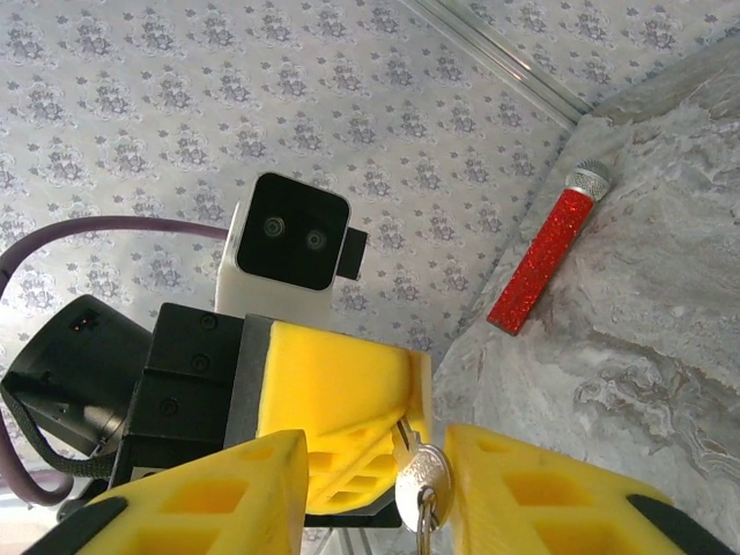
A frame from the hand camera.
[request] What's the depth to the spot at (167,138)?
1: 655 mm 2: 959 mm
[reply] 1
[request] How far is the spot at (97,172) to the spot at (360,464)?
1: 1098 mm 2: 679 mm 3: 1774 mm
[reply] 2
[request] Is the spot at (97,172) nearer the camera than the spot at (170,371), or is it the reverse?
1: the spot at (97,172) 2: the spot at (170,371)
[reply] 2
